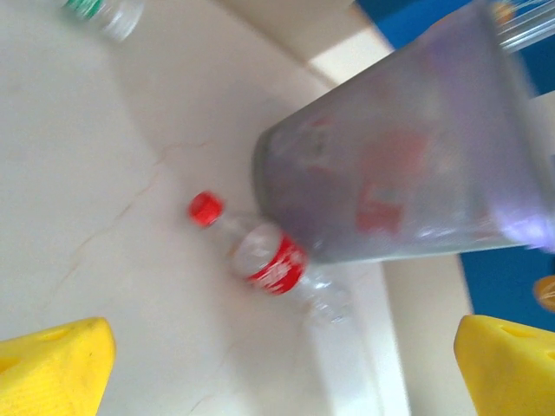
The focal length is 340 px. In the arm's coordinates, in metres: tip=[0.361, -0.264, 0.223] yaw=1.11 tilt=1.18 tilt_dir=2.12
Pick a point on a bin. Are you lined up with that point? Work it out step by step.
Bin: pixel (434, 113)
Where the gripper would land if lowered vertically: (23, 356)
Offset right in the picture: about 0.179 m
Offset up in the picture: about 0.187 m
Picture right, in the arm's axes = (cos(yaw), sin(yaw)) = (cos(1.11), sin(1.11)) = (0.445, 0.896)
Picture up, in the arm's axes = (-sin(yaw), cos(yaw)) = (-0.896, 0.445)
Move = offset right * picture right + offset up * picture up = 0.179 * (0.445, 0.896) + 0.187 * (-0.896, 0.445) = (-0.088, 0.244) m
Target = tip + move = (0.361, -0.264) + (-0.088, 0.244) = (0.273, -0.020) m
Distance to move = sqrt((-0.088)^2 + 0.244^2) = 0.259 m
Lined up (within 0.02 m)? 0.259 >= 0.02, so no
